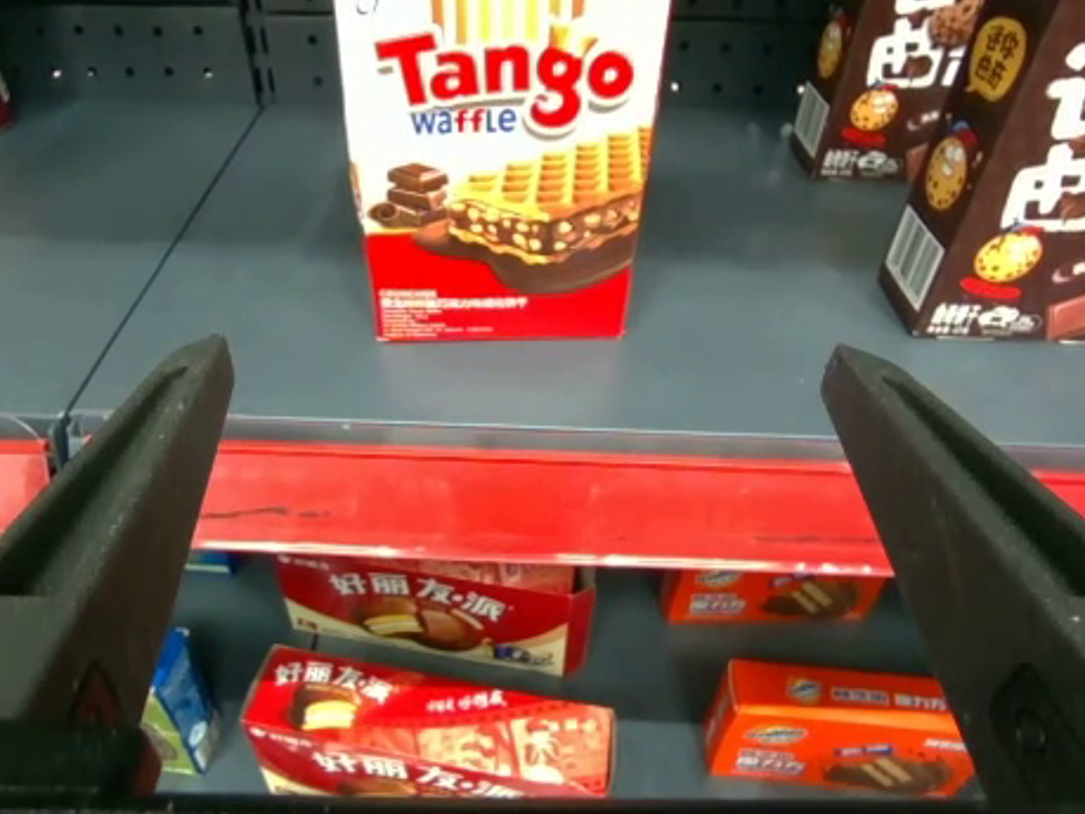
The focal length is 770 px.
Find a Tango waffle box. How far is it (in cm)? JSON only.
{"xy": [499, 53], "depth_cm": 22.3}
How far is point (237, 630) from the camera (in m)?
0.623
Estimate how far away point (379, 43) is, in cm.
22.3
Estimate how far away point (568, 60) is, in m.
0.223
